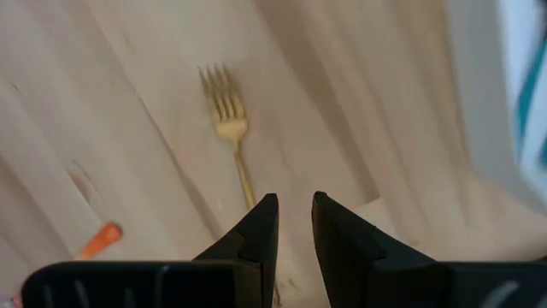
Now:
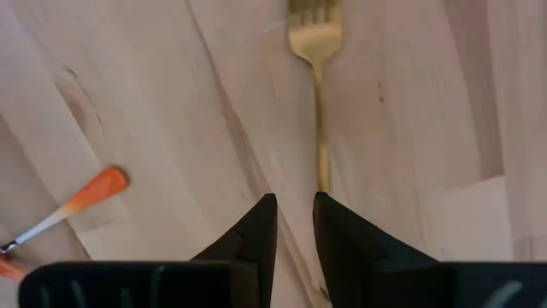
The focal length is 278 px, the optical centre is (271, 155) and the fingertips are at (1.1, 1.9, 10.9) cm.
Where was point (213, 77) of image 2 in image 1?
[171, 157]
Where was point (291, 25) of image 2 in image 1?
[214, 120]
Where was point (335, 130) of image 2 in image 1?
[258, 182]
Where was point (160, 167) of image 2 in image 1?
[143, 220]
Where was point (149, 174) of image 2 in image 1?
[137, 226]
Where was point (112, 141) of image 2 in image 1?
[108, 206]
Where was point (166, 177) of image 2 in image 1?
[148, 227]
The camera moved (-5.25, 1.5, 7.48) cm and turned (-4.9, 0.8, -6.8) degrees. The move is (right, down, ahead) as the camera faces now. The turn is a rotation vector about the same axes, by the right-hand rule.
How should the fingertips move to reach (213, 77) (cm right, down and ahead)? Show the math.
In image 1: (171, 157)
Lens distortion: small
Without the rotation = (171, 157) rotated by (4.9, -0.8, 6.8) degrees = (168, 121)
Parallax in x = 168 - 213 = -45 px
Pixels from centre = 168 - 271 = -103 px
Depth = (focal length * move right - pixels from centre * move ahead) / parallax = (278 * (-5.25) - (-103) * 7.48) / (-45) = (-1459.5 - (-770.44)) / (-45) = -689.06 / (-45) = 15.3 cm
Right of the camera = (x - centre x) * depth / focal length = (213 - 271) * 15.3 / 278 = -3.2 cm
Down from the camera = (y - centre y) * depth / focal length = (77 - 155) * 15.3 / 278 = -4.3 cm
Offset = (right, down, depth) - fingertips = (-3.2, -4.3, 15.3) - (1.1, 1.9, 10.9) = (-4.3, -6.2, 4.4) cm
Between the fingers? no
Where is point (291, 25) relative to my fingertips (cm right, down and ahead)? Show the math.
In image 1: (214, 120)
Lens distortion: small
Without the rotation = (214, 120) rotated by (4.9, -0.8, 6.8) degrees = (215, 89)
Parallax in x = 215 - 291 = -76 px
Pixels from centre = 215 - 271 = -56 px
Depth = (focal length * move right - pixels from centre * move ahead) / parallax = (278 * (-5.25) - (-56) * 7.48) / (-76) = (-1459.5 - (-418.88)) / (-76) = -1040.62 / (-76) = 13.7 cm
Right of the camera = (x - centre x) * depth / focal length = (291 - 271) * 13.7 / 278 = 1.0 cm
Down from the camera = (y - centre y) * depth / focal length = (25 - 155) * 13.7 / 278 = -6.4 cm
Offset = (right, down, depth) - fingertips = (1.0, -6.4, 13.7) - (1.1, 1.9, 10.9) = (-0.1, -8.3, 2.8) cm
Between the fingers? no
